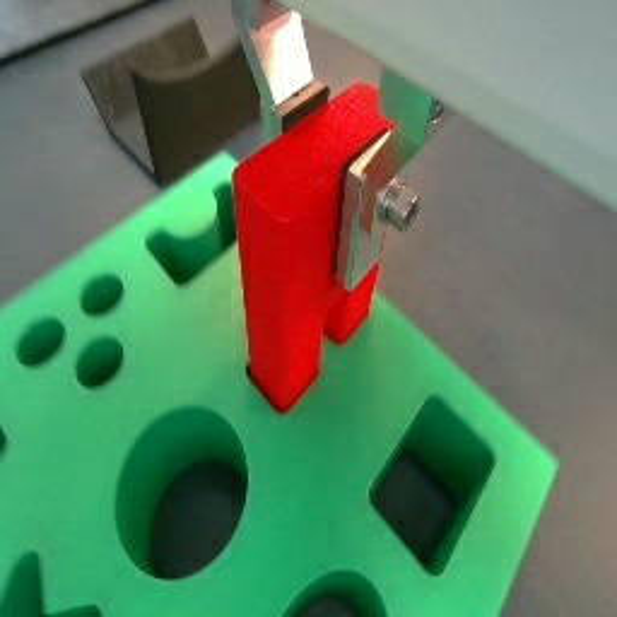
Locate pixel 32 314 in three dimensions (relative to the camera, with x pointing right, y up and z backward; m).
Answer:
(-0.135, -0.001, -0.187)

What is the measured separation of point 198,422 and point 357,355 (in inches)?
3.16

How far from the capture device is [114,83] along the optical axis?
33.6 cm

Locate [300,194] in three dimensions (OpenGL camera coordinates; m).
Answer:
(0.000, 0.026, -0.111)

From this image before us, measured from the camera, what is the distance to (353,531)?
14.8 centimetres

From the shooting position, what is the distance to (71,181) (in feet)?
1.018

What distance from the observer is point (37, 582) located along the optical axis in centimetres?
14.7

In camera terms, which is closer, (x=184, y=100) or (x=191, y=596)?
(x=191, y=596)

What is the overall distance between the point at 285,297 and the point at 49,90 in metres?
0.383

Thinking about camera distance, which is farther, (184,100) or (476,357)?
(184,100)

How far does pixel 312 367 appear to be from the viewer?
0.556 ft

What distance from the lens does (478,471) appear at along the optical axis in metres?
0.179

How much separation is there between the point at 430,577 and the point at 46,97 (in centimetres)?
43.8

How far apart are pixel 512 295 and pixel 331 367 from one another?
0.173m

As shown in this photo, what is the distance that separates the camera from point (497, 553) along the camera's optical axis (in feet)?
0.483

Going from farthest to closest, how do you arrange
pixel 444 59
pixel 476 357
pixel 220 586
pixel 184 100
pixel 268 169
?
1. pixel 184 100
2. pixel 476 357
3. pixel 220 586
4. pixel 268 169
5. pixel 444 59

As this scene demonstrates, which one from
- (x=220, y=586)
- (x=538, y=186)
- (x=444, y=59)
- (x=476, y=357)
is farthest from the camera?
(x=538, y=186)

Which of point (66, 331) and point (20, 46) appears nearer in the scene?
point (66, 331)

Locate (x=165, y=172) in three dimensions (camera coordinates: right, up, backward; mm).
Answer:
(-111, 85, -307)

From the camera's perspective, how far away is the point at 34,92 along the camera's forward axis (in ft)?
1.206

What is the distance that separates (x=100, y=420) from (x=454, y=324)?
0.721 feet

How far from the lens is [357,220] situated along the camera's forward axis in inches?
4.64

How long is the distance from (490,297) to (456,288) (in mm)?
25
